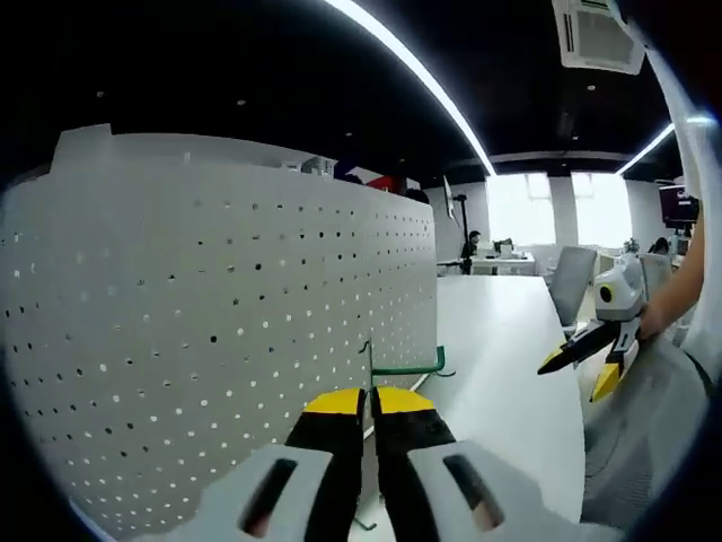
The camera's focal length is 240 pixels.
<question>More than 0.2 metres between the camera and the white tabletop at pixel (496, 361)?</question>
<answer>yes</answer>
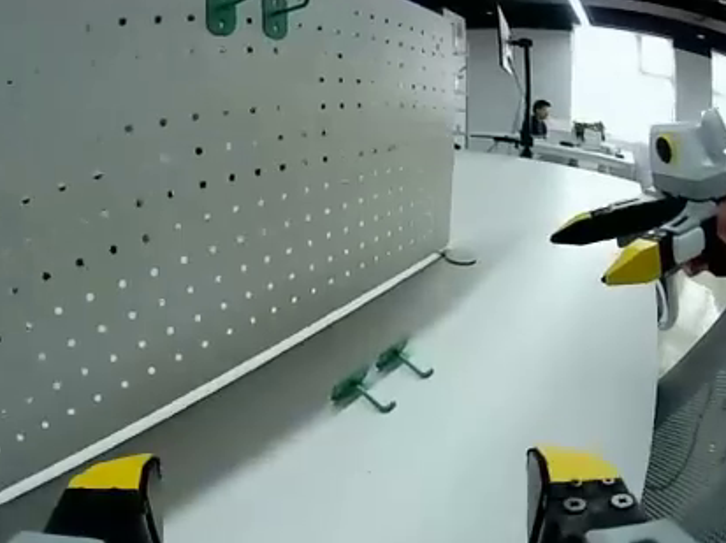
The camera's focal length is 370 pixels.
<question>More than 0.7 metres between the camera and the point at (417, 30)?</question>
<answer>no</answer>
